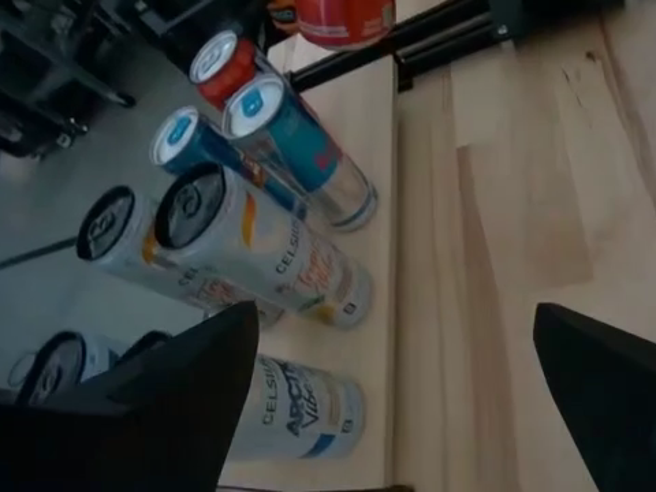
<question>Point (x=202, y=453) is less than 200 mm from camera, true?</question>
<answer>yes</answer>
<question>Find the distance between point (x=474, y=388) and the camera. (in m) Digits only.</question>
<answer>0.309</answer>
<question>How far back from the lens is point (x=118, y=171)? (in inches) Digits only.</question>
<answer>100.3</answer>
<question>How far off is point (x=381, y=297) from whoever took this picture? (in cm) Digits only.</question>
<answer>33.5</answer>
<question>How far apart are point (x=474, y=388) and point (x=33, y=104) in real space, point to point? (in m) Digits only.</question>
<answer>3.055</answer>
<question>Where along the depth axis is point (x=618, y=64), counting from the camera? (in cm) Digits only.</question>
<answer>35.3</answer>
